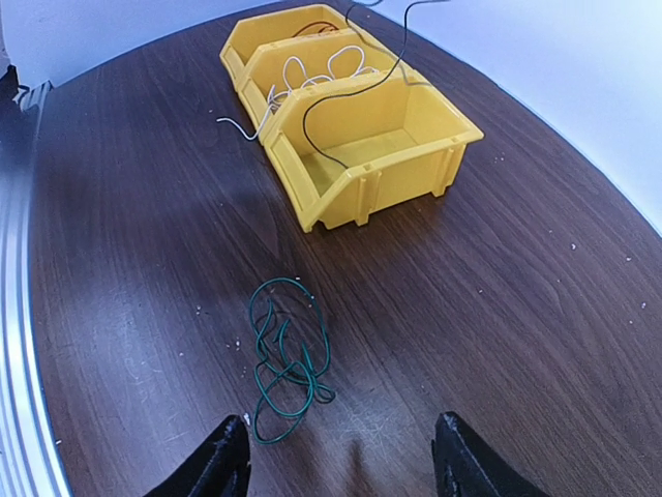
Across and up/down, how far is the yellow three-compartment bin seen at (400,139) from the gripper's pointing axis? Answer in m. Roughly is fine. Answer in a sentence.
The sideways and vertical offset from the gripper's axis to the yellow three-compartment bin seen at (400,139) is 0.07 m right and 0.04 m up.
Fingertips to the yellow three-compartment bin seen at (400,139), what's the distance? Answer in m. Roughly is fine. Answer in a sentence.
Distance from the claw tips to the yellow three-compartment bin seen at (400,139) is estimated at 0.36 m.
